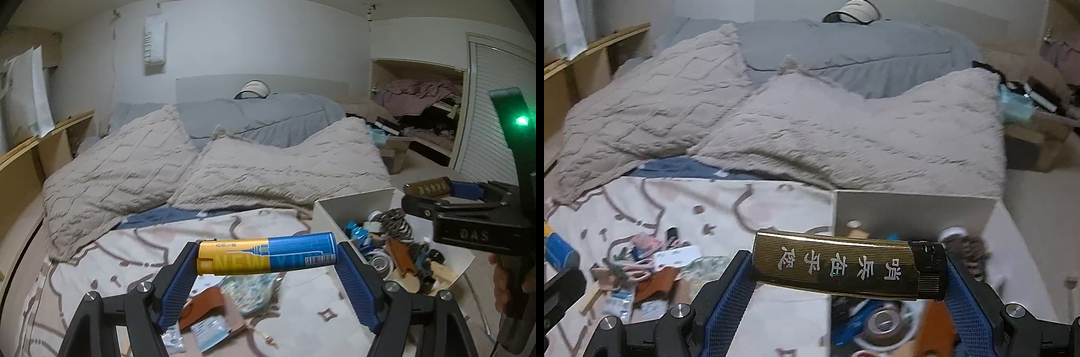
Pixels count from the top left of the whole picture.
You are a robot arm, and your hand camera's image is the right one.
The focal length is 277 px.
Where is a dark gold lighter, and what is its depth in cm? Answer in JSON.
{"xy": [845, 268], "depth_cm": 10.3}
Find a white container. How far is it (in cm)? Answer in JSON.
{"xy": [912, 206], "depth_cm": 40.1}
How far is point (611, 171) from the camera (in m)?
0.504
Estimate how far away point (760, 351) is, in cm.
29.2
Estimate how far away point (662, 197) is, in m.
0.482
